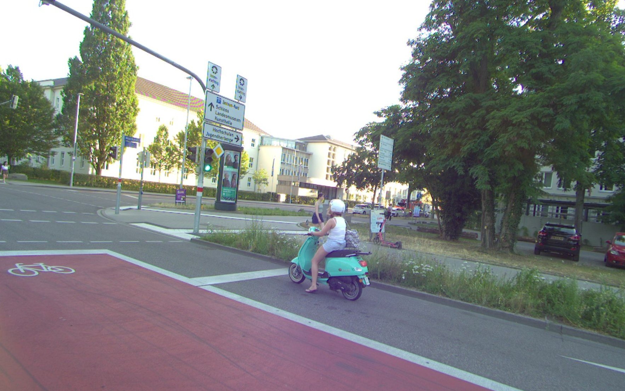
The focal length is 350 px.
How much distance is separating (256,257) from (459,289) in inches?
202

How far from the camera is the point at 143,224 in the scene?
1392cm

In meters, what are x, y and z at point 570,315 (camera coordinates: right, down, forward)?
(4.45, 2.00, 5.82)

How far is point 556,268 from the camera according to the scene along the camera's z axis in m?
11.9

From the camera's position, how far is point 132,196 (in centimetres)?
3244

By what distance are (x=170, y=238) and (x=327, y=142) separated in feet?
222

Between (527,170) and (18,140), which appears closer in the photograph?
(527,170)

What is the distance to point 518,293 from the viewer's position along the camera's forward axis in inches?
245

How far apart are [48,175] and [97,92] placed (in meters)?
9.76

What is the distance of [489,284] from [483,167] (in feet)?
26.3

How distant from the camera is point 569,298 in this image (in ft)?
19.3

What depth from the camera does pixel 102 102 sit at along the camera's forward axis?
124ft

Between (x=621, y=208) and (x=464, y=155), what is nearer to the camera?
(x=464, y=155)

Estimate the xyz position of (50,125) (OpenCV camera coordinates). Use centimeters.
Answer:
(-2993, -774, 4141)

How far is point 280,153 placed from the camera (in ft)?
242

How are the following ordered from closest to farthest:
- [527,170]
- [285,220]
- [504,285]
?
[504,285] → [527,170] → [285,220]

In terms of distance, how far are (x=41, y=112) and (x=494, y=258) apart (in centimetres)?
4448

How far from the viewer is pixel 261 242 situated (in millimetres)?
9911

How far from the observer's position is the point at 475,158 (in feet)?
51.8

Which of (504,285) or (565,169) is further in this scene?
(565,169)

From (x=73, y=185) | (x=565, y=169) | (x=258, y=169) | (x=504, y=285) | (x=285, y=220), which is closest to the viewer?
(x=504, y=285)

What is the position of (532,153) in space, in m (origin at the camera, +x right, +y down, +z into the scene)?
(9.18, -1.69, 14.33)

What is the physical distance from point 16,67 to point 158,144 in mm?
15279
